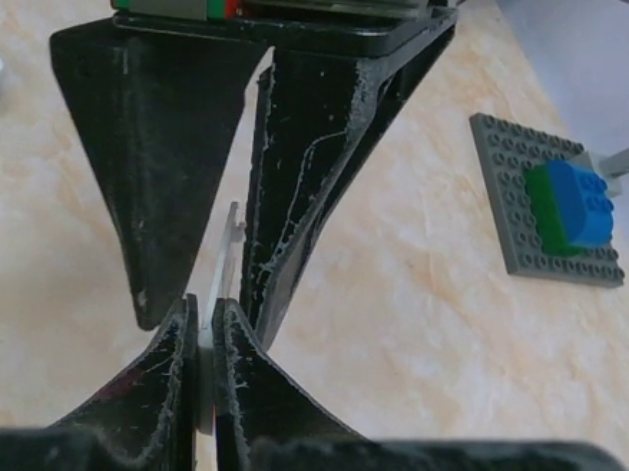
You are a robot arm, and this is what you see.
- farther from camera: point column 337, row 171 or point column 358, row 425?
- Point column 358, row 425
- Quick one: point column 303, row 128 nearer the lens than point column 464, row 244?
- Yes
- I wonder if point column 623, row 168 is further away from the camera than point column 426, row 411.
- Yes
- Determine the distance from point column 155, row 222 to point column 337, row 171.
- 2.3 inches
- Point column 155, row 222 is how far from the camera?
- 6.4 inches
